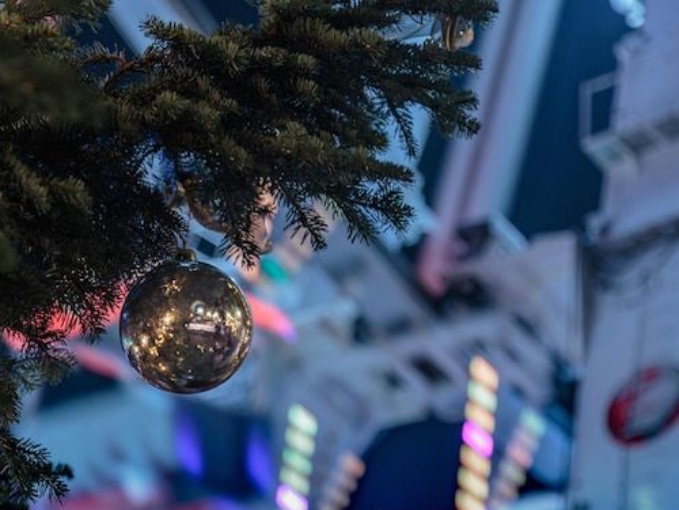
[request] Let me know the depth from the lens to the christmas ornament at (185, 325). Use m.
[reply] The camera is 1.019 meters from the christmas ornament at (185, 325).
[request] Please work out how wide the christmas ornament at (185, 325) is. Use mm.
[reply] Best guess: 79 millimeters.
